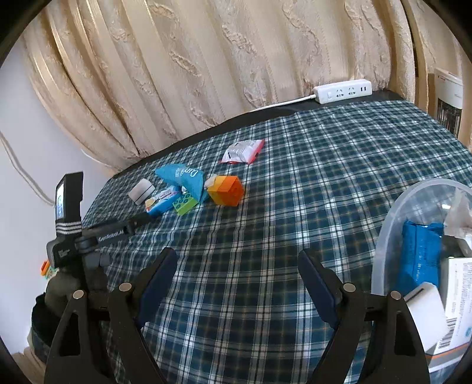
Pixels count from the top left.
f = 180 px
Q: Could the gripper sweep through the whole right half of the photo and hit the white plug strip?
A: yes
Q: Scanning the image from left to right, is the orange block at 227,191 passed before the white plug strip?
A: yes
Q: To stretch a string straight from the camera to one object, which needs the longer string, the orange block at 227,191 or the white plug strip?
A: the white plug strip
Q: If I tell someone to run a cable straight from the camera to one object, which needs less cable, the white plug strip or the orange block at 227,191?
A: the orange block
Q: Which of the blue packet at 179,175 or the white plug strip survives longer if the picture is cropped upward from its bottom?
A: the white plug strip
